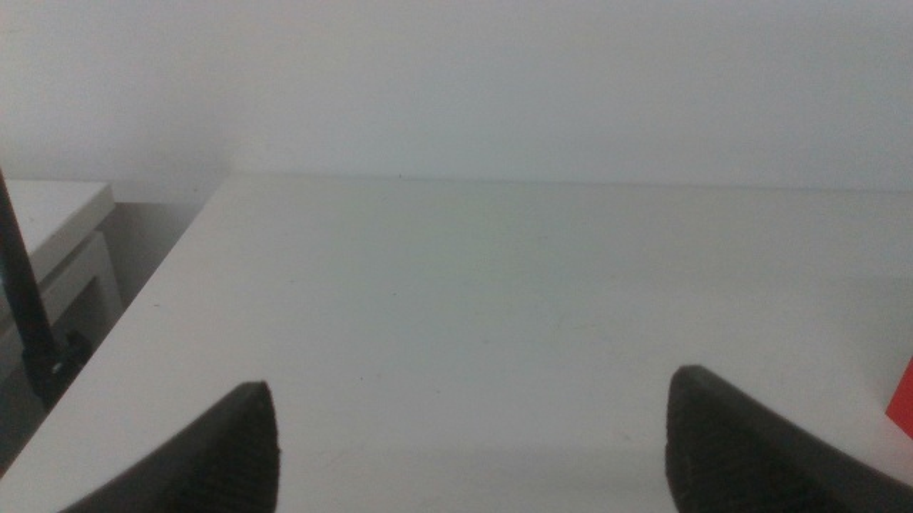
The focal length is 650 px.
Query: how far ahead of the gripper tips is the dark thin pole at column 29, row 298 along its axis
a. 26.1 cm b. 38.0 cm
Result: a. 26.1 cm
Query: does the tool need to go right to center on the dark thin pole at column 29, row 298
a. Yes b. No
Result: b. No
